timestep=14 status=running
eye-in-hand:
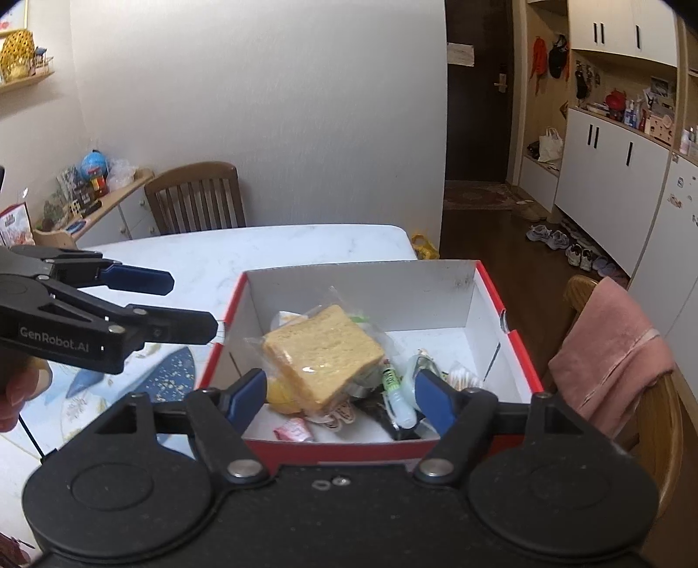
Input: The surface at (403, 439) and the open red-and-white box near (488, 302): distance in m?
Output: 0.161 m.
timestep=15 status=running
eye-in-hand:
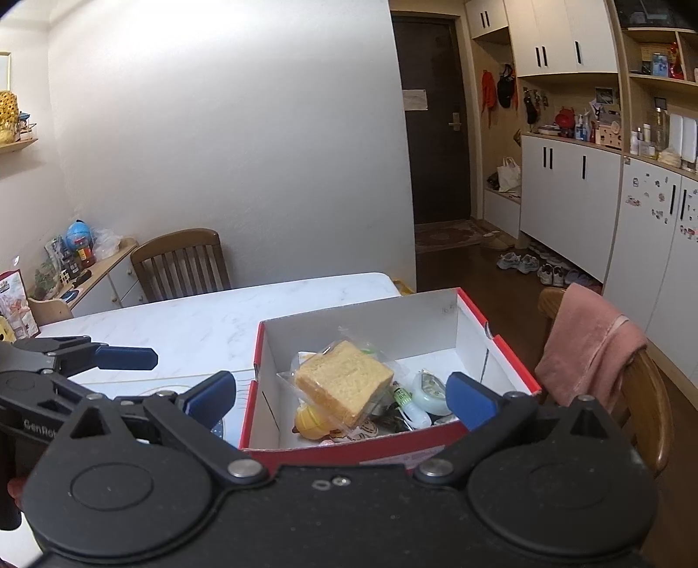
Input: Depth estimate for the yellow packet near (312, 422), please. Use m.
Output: 0.339 m.
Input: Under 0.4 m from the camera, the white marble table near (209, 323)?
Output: No.
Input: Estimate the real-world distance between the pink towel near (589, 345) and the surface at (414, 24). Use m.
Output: 3.078 m.
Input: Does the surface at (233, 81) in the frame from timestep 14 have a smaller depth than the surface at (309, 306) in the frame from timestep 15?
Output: No.
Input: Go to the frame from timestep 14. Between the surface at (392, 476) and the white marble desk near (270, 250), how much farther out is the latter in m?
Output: 0.552 m.
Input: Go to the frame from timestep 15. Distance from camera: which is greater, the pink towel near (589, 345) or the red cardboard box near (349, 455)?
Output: The pink towel.
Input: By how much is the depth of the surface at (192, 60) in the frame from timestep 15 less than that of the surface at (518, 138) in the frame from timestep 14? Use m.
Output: 1.391 m.
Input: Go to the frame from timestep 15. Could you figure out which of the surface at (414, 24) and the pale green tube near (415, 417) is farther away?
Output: The surface at (414, 24).
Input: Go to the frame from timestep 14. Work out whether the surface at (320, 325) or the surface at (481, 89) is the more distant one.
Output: The surface at (481, 89).
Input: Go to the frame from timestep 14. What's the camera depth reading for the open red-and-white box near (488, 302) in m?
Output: 0.310 m.
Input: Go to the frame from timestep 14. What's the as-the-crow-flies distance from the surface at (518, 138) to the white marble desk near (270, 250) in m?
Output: 2.786 m.
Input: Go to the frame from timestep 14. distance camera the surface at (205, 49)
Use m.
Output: 0.893 m.
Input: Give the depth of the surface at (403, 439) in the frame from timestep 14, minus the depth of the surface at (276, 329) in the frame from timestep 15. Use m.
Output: -0.145 m.
